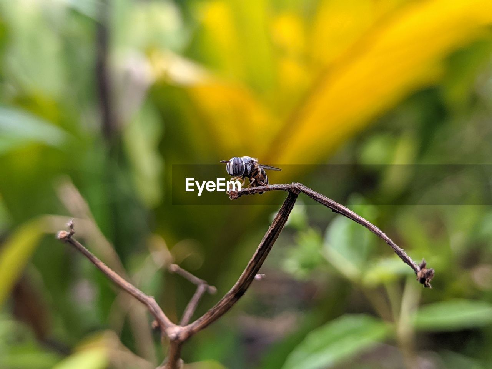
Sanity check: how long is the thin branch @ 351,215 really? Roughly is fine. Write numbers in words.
one inch

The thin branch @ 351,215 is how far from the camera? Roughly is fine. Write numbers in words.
three inches

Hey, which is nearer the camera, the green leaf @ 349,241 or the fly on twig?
the fly on twig

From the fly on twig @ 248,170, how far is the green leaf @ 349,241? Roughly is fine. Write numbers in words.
two inches

